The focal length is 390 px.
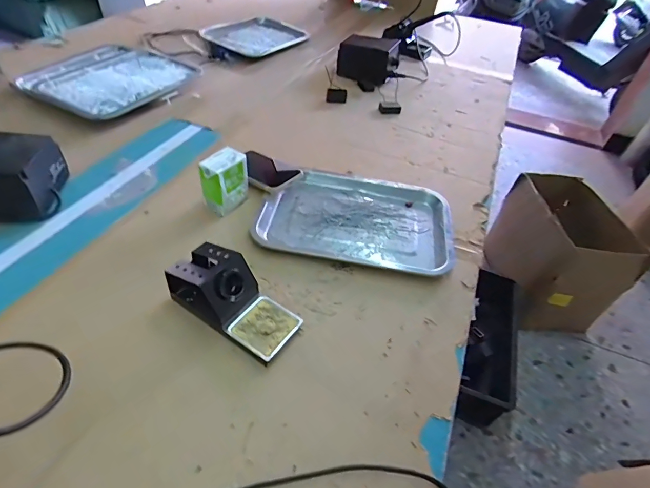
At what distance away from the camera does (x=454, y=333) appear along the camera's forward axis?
20.42 inches

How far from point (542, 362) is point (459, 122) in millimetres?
934

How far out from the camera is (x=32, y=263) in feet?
1.787

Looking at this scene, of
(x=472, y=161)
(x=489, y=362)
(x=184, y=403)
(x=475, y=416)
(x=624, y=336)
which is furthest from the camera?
(x=624, y=336)

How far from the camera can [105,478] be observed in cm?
36.5

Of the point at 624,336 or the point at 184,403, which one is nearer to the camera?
the point at 184,403

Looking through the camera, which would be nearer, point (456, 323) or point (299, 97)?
point (456, 323)

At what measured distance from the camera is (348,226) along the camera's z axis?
25.12 inches

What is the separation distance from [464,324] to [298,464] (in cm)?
27.7

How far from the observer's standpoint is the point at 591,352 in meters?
1.423

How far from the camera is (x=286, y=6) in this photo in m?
1.478

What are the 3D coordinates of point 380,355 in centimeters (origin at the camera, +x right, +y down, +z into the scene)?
(6.9, 13.8, 48.7)

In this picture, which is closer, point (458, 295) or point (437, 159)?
point (458, 295)

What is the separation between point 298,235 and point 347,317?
161 millimetres

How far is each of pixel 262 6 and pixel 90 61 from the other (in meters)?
0.771

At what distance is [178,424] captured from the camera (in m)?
0.409

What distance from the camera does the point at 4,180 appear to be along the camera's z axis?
0.536 m

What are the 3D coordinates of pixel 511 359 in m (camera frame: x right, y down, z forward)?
(0.573, 0.355, 1.211)

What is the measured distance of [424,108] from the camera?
978mm

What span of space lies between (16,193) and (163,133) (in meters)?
0.329

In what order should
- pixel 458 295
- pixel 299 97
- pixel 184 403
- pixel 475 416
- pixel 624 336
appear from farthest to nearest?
pixel 624 336 → pixel 475 416 → pixel 299 97 → pixel 458 295 → pixel 184 403

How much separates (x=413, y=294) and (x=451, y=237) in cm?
13.8

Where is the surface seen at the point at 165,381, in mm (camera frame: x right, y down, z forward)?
(-178, 154, 440)
